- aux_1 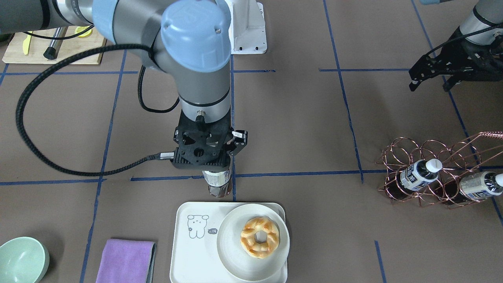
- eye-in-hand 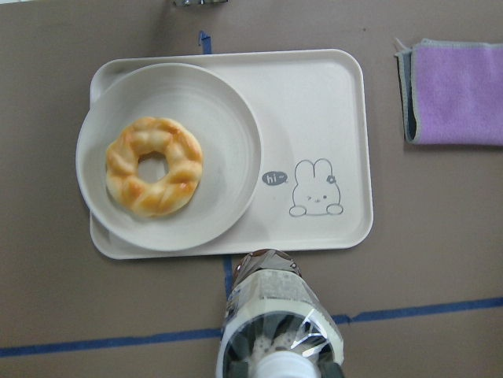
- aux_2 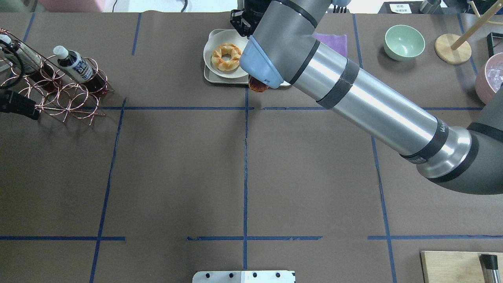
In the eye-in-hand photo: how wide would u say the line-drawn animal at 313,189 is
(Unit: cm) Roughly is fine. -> 5
